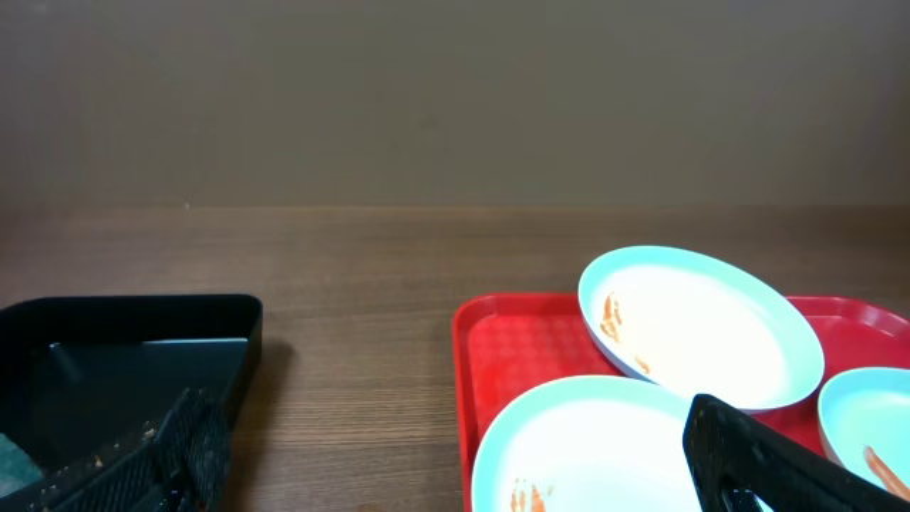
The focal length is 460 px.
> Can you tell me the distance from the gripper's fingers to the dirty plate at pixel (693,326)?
14.7 in
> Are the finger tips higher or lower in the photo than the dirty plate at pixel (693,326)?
lower
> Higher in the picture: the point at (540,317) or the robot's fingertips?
the point at (540,317)
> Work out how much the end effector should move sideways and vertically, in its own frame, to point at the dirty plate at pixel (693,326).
right 8.2 in and down 6.3 in
